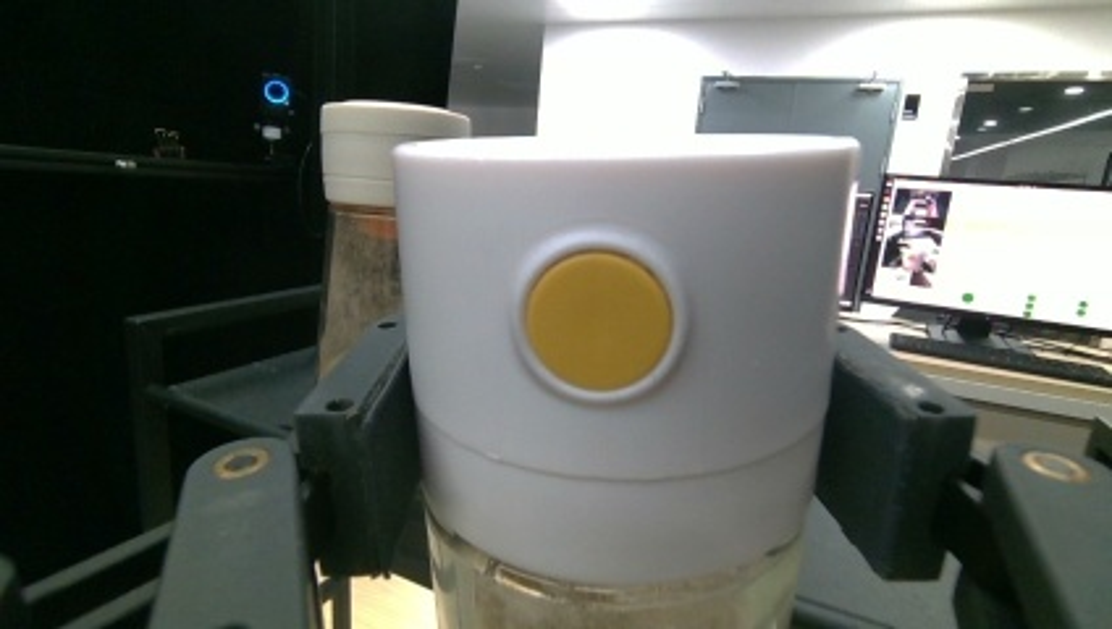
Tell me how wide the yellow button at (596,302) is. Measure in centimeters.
1.3 centimeters
